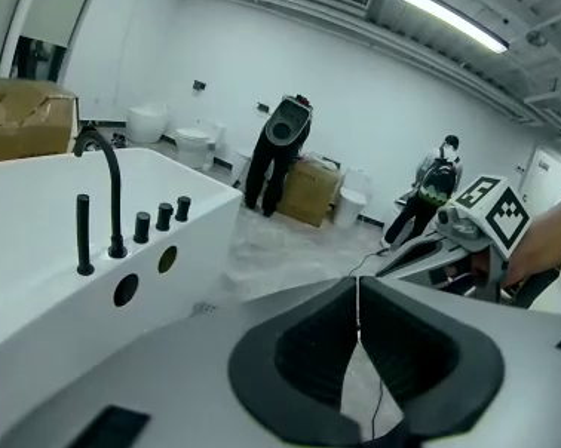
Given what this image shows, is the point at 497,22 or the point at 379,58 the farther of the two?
the point at 379,58

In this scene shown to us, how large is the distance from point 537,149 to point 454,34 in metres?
2.66

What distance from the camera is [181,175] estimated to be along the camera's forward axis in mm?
1321

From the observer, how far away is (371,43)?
2264 mm

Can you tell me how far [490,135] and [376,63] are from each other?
87.11 inches

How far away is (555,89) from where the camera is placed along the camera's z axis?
1041 millimetres

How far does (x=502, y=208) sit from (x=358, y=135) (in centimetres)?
308.4

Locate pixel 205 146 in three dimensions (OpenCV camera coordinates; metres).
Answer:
(-1.016, -0.968, 2.912)

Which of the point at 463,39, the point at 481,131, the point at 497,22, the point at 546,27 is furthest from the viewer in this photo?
the point at 481,131

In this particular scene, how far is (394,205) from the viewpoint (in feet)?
9.83

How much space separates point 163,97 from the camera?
340.9 cm

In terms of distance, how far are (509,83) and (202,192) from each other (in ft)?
13.34

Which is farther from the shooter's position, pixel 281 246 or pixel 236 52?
pixel 236 52

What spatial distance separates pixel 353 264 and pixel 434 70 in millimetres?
2856

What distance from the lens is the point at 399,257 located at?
253 mm

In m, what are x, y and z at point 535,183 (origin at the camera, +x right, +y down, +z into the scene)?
(4.324, -0.461, 2.222)

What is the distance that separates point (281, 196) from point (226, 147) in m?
1.49

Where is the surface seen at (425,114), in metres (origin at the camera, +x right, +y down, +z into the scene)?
(2.015, -1.540, 2.472)

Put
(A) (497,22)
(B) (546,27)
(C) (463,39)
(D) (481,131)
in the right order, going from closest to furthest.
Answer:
1. (B) (546,27)
2. (A) (497,22)
3. (C) (463,39)
4. (D) (481,131)

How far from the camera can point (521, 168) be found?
2.25 m

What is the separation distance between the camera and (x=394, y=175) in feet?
9.57

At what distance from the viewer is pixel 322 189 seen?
2552 mm

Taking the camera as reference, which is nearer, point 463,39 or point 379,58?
point 463,39
